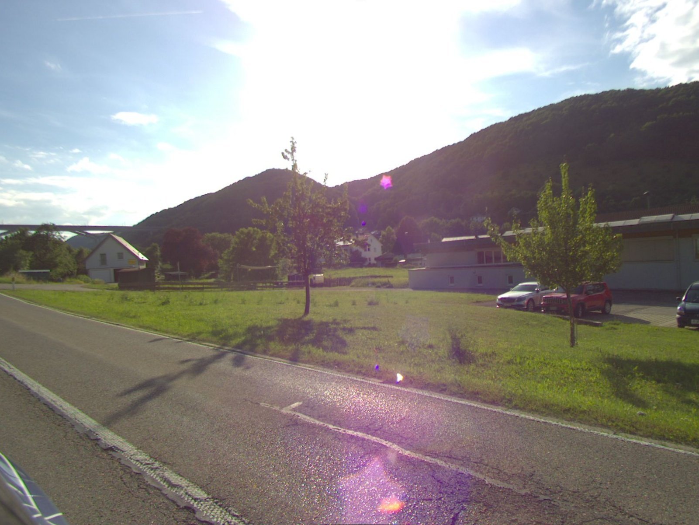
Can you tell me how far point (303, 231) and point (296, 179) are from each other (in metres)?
2.32

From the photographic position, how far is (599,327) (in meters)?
17.5

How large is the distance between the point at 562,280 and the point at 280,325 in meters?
8.15

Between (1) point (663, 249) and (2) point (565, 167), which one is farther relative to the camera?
(1) point (663, 249)

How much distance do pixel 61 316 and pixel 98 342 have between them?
707cm

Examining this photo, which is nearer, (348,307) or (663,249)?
(348,307)

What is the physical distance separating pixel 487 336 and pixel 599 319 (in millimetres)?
11166

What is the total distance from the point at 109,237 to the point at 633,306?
81581 mm

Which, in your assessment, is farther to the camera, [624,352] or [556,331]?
[556,331]

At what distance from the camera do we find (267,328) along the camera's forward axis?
1261 centimetres

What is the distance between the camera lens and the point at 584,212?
11.2 meters

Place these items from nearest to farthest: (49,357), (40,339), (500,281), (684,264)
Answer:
(49,357)
(40,339)
(684,264)
(500,281)

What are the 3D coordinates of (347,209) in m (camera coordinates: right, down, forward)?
(-0.06, -1.99, 16.95)

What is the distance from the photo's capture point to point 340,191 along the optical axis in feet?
55.6

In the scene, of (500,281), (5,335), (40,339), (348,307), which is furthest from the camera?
(500,281)

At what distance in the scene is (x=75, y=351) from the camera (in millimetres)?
8076

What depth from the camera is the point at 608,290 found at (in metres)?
21.9

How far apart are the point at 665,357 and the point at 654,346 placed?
7.86 ft

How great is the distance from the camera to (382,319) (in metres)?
16.4

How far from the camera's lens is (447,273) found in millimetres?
43227

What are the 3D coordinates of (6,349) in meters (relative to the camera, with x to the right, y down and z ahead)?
(-6.41, 1.58, 8.37)

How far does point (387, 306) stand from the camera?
74.9ft

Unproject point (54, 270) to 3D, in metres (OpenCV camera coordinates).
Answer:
(-43.60, 1.14, 66.06)
